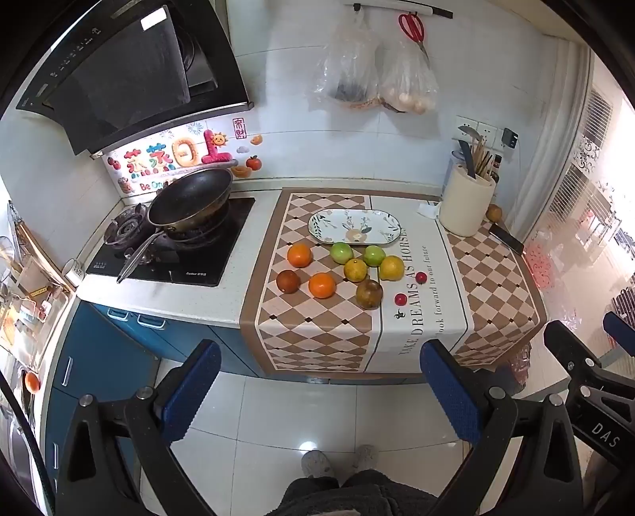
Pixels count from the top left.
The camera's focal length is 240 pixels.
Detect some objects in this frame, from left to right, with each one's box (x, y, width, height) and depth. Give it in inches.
black gas stove: [87, 197, 168, 90], 26.7 in
black frying pan: [117, 169, 116, 114], 29.6 in
orange fruit: [287, 243, 26, 25], 24.4 in
white floral tray: [308, 209, 93, 36], 28.6 in
orange fruit: [308, 273, 28, 26], 22.0 in
green fruit: [330, 242, 23, 23], 24.1 in
yellow fruit: [344, 259, 24, 24], 22.7 in
green fruit: [363, 245, 23, 22], 23.8 in
yellow fruit: [379, 255, 26, 26], 22.7 in
clear plastic bag: [379, 40, 59, 74], 18.8 in
cream utensil holder: [439, 165, 57, 72], 24.1 in

